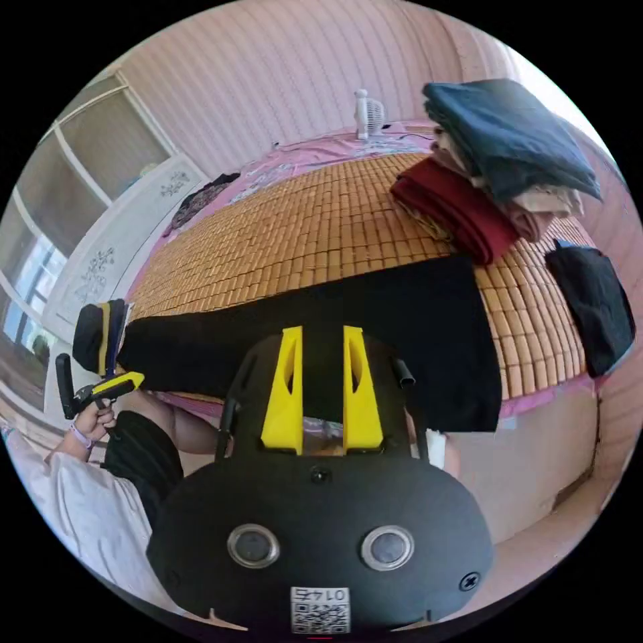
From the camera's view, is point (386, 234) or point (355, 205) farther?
point (355, 205)

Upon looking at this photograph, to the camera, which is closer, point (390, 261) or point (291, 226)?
point (390, 261)

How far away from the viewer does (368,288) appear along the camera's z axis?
30.7 centimetres

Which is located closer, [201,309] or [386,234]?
[386,234]

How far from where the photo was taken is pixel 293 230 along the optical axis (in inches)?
18.76

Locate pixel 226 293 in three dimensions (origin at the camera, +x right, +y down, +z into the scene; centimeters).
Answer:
(-25.5, -9.3, 45.1)

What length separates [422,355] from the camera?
0.781ft

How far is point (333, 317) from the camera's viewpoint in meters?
0.305

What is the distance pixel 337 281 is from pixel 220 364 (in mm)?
278

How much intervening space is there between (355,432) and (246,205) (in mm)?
965

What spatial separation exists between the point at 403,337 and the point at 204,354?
0.386 metres

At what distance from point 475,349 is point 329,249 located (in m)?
0.337

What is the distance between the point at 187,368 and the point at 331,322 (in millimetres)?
341

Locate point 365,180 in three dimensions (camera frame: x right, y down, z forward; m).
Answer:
(0.141, -0.499, 0.510)

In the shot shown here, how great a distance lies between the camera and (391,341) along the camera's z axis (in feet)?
0.853

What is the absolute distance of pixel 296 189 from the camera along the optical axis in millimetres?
620

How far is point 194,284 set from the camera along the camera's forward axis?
0.540 m

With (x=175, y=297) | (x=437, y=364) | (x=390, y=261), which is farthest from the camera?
(x=175, y=297)

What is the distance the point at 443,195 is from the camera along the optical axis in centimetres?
24.7

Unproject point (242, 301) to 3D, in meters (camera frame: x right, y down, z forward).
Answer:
(-0.188, -0.063, 0.411)

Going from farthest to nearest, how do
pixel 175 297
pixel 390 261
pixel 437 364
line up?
pixel 175 297
pixel 390 261
pixel 437 364

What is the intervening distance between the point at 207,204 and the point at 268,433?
1637 millimetres

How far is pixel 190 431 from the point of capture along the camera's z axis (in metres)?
0.529
